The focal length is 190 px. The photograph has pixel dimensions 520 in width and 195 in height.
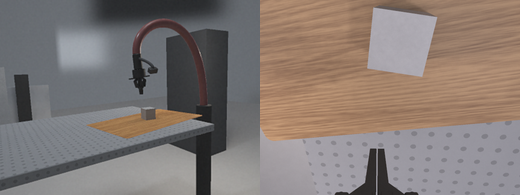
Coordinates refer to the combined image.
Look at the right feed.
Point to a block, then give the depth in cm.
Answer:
[400, 40], 16.7 cm

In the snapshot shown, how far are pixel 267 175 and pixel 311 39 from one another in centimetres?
146.8

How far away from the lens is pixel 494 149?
28.9cm

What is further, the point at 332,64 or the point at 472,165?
the point at 472,165

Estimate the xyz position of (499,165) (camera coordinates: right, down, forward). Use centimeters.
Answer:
(17.0, 10.5, 30.3)

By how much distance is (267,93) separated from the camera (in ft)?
0.850

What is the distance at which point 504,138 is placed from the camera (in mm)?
278

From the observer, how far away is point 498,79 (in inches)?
9.33

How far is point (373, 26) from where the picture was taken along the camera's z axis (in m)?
0.162

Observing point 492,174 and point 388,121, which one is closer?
point 388,121

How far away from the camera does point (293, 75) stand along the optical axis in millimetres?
245

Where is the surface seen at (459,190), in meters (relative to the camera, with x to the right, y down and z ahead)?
(0.121, 0.162, 0.335)

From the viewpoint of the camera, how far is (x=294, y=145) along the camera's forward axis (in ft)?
3.791

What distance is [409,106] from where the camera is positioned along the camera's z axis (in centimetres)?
26.0

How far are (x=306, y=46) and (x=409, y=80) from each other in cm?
13.4

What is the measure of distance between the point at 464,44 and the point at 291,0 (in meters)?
0.199

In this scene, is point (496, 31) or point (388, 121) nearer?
point (496, 31)

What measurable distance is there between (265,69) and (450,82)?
0.241m
